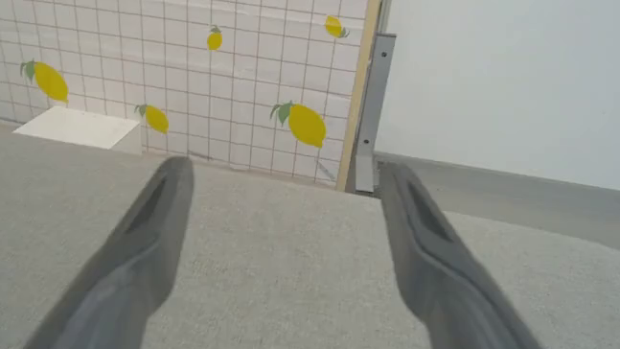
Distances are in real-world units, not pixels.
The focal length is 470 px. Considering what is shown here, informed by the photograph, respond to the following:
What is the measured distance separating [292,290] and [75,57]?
0.839 metres

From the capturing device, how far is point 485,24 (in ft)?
3.219

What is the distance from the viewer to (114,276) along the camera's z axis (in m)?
0.069

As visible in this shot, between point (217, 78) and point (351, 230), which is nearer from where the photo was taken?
point (351, 230)

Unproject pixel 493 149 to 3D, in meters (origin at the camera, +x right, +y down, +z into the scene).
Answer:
(0.419, -0.060, 1.119)

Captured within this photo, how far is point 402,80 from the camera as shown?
106.3cm

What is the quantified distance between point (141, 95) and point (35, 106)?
27.4 cm

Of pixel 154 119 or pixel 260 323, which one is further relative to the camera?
pixel 154 119

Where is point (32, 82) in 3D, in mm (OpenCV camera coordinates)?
(-623, -203, 990)

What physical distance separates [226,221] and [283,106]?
565 mm

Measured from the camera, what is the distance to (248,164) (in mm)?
1013

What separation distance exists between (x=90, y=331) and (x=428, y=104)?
1080 millimetres

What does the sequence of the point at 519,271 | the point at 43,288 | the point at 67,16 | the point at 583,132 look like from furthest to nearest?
the point at 583,132 → the point at 67,16 → the point at 519,271 → the point at 43,288

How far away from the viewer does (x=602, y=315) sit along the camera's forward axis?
1.235 ft

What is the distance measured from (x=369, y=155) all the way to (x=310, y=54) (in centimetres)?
29.0

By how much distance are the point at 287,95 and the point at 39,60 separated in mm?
551

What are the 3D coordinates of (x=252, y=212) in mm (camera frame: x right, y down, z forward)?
(-52, 34, 425)

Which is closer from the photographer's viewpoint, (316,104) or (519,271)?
(519,271)

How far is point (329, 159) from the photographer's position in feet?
3.243

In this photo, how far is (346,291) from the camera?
35.6cm

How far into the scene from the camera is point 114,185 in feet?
1.417

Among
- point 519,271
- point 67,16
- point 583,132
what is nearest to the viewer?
point 519,271

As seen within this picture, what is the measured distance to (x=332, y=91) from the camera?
91.2 centimetres
